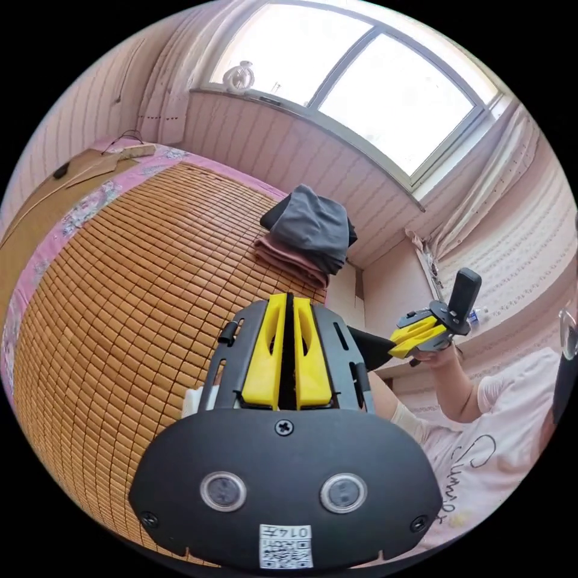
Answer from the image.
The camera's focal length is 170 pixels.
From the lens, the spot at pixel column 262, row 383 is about 6.6 centimetres away.
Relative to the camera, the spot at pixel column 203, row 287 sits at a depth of 40.2 centimetres.
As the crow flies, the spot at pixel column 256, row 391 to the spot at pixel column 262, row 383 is 0.5 centimetres.
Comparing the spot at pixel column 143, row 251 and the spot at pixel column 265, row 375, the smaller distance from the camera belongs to the spot at pixel column 265, row 375.
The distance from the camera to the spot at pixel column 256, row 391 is 6.3 centimetres.
